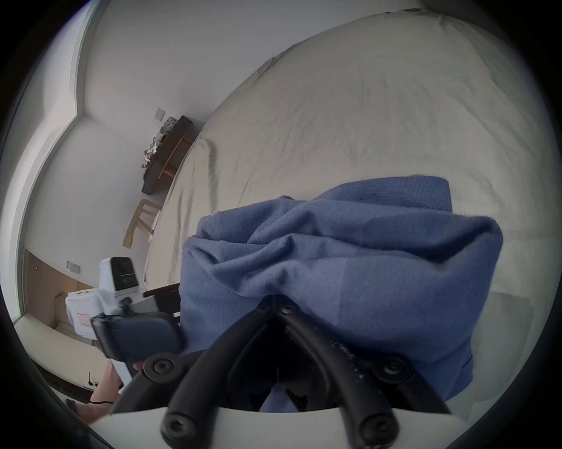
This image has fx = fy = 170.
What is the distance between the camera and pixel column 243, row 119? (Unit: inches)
15.1in.

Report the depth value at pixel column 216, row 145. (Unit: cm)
45.0cm.

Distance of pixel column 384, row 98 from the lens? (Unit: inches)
4.8in.

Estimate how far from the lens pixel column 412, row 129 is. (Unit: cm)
9.6cm.

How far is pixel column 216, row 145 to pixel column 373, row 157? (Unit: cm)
47.3cm.

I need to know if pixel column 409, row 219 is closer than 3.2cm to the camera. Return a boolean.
False

